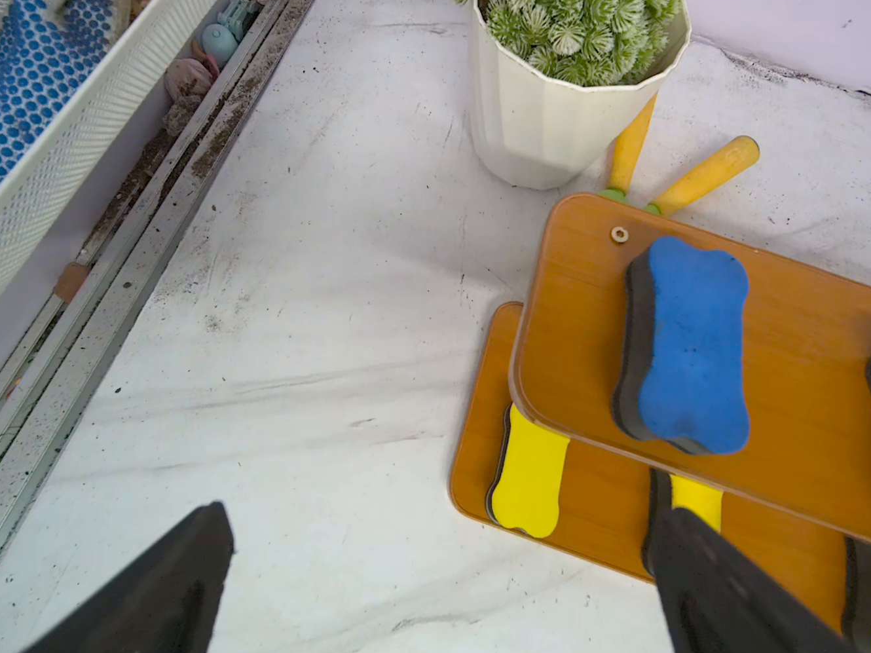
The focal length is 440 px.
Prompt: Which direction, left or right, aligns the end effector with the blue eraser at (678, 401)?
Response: right

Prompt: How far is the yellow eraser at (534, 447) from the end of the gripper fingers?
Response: around 18.3 cm

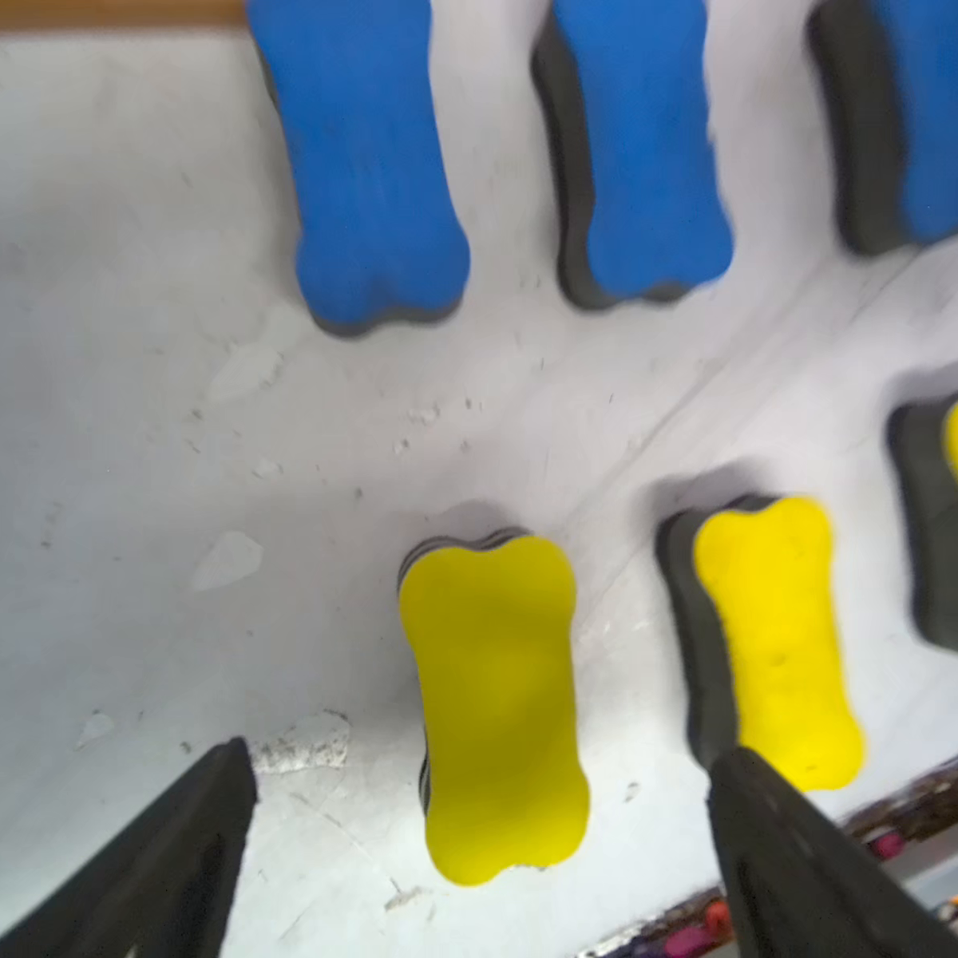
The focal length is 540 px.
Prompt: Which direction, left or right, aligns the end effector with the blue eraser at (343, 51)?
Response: left

